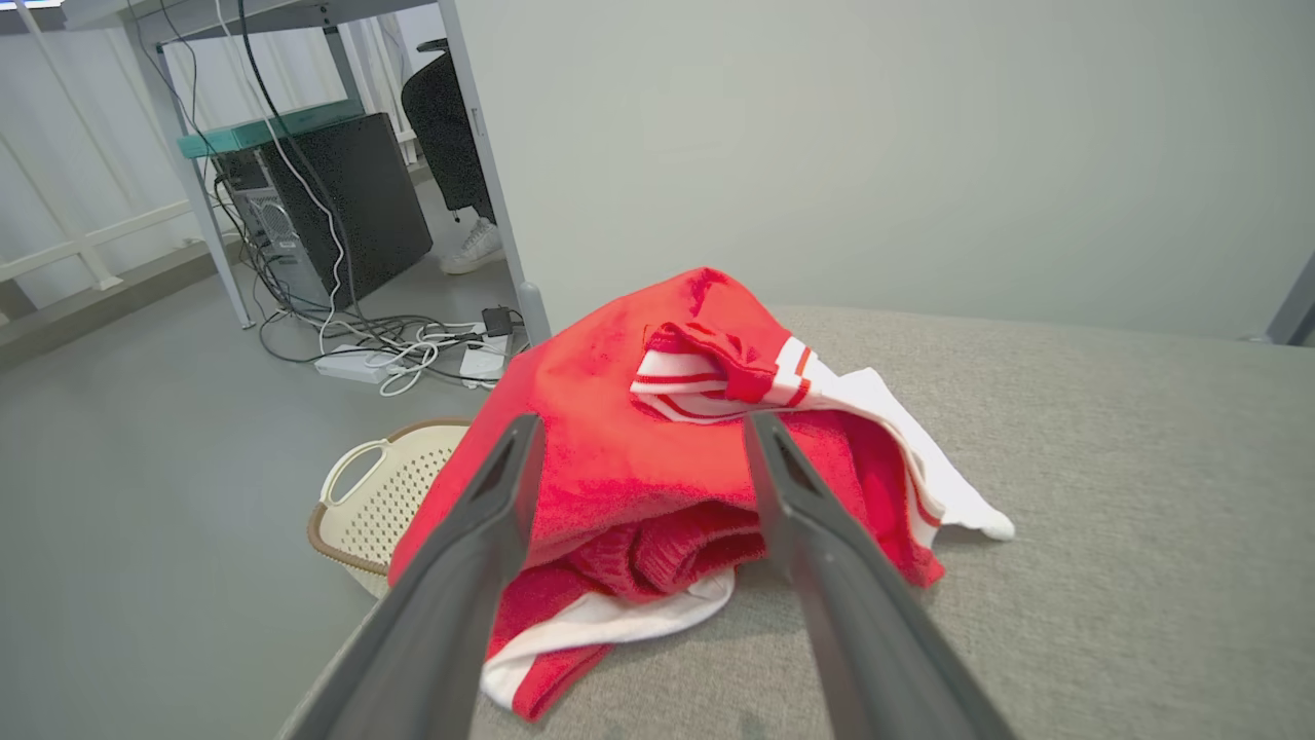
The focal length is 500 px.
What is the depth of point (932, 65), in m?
0.500
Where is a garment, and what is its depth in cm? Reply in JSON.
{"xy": [641, 383], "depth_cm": 19.8}
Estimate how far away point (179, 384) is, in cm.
113.3
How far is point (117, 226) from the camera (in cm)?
161.4
